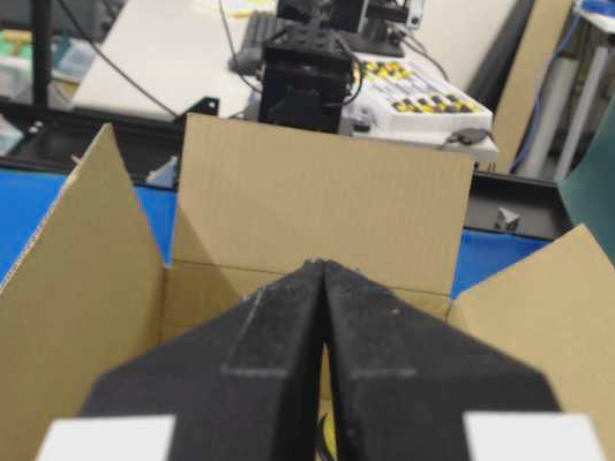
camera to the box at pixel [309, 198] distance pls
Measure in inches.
17.6in
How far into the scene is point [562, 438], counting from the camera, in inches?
3.1in
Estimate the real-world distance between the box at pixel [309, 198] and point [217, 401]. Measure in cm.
36.1cm
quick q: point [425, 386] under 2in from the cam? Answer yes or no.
no
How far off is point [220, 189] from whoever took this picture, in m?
0.446m
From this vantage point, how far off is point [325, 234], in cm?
45.6cm
